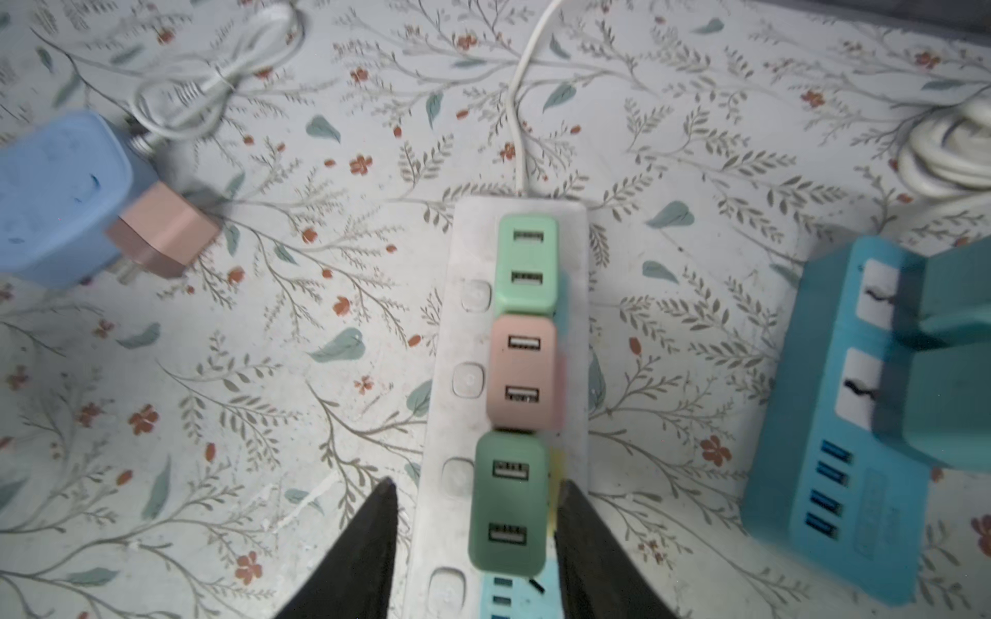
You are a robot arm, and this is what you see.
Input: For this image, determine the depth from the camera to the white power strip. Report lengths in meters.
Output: I'd estimate 0.150 m.
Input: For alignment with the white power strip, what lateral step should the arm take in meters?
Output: 0.012 m to the left to line up with the white power strip.
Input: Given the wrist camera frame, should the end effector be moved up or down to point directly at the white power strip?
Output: Down, as the camera sees it.
